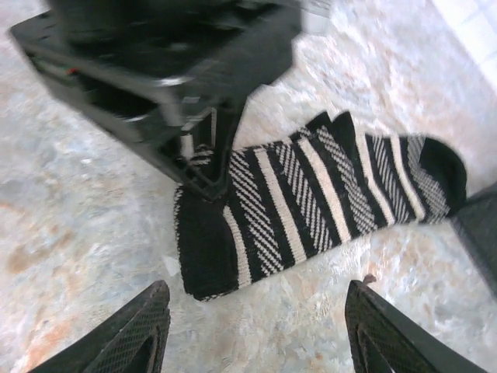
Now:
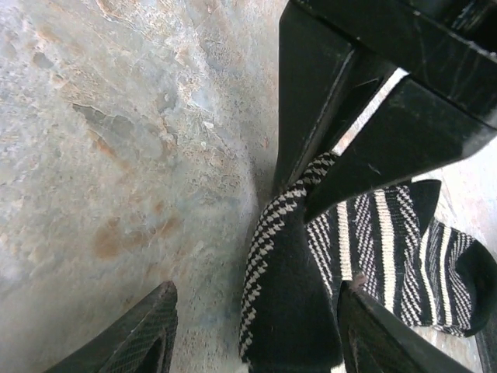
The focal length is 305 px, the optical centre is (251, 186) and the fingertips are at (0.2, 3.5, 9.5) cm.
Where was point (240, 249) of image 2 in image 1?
[133, 240]
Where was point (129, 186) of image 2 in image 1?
[27, 223]
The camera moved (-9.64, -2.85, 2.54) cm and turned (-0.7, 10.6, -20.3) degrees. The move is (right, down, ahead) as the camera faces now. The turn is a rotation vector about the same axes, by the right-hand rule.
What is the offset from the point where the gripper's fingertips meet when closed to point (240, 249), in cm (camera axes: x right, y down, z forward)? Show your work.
In image 1: (133, 240)
Lens distortion: small
With the camera's turn undone = (133, 240) rotated by (0.7, -10.6, 20.3) degrees = (51, 182)
Parallax in x = 51 - 240 = -189 px
Pixels from centre = 51 - 251 = -200 px
Depth = (focal length * move right - pixels from centre * move ahead) / parallax = (305 * (-9.64) - (-200) * 2.54) / (-189) = (-2940.2 - (-508)) / (-189) = -2432.2 / (-189) = 12.9 cm
Right of the camera = (x - centre x) * depth / focal length = (240 - 251) * 12.9 / 305 = -0.5 cm
Down from the camera = (y - centre y) * depth / focal length = (249 - 186) * 12.9 / 305 = 2.7 cm
From the fingertips = (right, down, depth) - fingertips = (-0.5, 2.7, 12.9) - (0.2, 3.5, 9.5) = (-0.7, -0.8, 3.4) cm
Between the fingers? no
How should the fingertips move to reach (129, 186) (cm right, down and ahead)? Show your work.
In image 1: (27, 223)
Lens distortion: small
With the camera's turn undone = (27, 223) rotated by (0.7, -10.6, 20.3) degrees = (-72, 120)
Parallax in x = -72 - 129 = -201 px
Pixels from centre = -72 - 251 = -323 px
Depth = (focal length * move right - pixels from centre * move ahead) / parallax = (305 * (-9.64) - (-323) * 2.54) / (-201) = (-2940.2 - (-820.42)) / (-201) = -2119.78 / (-201) = 10.5 cm
Right of the camera = (x - centre x) * depth / focal length = (129 - 251) * 10.5 / 305 = -4.2 cm
Down from the camera = (y - centre y) * depth / focal length = (186 - 186) * 10.5 / 305 = 0.0 cm
From the fingertips = (right, down, depth) - fingertips = (-4.2, 0.0, 10.5) - (0.2, 3.5, 9.5) = (-4.4, -3.5, 1.0) cm
Between the fingers? no
